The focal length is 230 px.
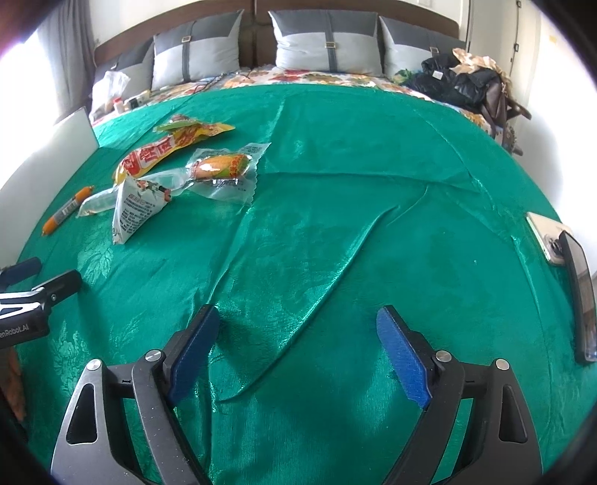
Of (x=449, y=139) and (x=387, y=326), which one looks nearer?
(x=387, y=326)

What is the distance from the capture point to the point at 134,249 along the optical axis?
0.481 feet

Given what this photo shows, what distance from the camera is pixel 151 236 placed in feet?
0.51

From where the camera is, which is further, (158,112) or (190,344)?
(158,112)

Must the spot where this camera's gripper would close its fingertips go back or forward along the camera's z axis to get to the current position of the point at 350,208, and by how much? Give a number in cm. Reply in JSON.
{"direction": "forward", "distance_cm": 3.6}

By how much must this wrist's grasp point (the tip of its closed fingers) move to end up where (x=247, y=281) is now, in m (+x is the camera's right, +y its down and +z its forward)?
(-0.029, -0.017, 0.002)

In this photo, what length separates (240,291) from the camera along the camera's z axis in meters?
0.13

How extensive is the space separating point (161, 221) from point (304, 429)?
0.17 meters

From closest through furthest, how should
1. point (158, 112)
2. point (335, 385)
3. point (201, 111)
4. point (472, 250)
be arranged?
point (335, 385) → point (472, 250) → point (201, 111) → point (158, 112)

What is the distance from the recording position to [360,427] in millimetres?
80

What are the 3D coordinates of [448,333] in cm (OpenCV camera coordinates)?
(8.9, 5.0, 10.5)

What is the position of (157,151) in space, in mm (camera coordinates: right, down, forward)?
(-160, -111, 215)

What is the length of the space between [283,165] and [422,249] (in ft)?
0.46

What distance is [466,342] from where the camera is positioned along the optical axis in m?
0.10

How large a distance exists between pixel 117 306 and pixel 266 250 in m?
0.11

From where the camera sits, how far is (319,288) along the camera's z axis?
5.00 inches

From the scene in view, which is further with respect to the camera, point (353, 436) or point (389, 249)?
point (389, 249)

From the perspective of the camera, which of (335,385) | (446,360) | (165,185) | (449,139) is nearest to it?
(446,360)

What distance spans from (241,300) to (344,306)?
5.7 centimetres

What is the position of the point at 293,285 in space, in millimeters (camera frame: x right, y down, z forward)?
(-1, 21, 129)

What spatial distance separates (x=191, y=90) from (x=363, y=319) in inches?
42.30

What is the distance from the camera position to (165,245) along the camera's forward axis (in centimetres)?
14.9

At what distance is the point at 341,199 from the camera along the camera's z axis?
172 mm

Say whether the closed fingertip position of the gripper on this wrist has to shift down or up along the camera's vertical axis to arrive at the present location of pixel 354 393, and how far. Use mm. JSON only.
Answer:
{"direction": "down", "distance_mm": 33}

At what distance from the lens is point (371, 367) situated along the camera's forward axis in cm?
9.9

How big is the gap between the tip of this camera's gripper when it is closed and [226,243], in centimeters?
6.3

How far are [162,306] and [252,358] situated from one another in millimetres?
64
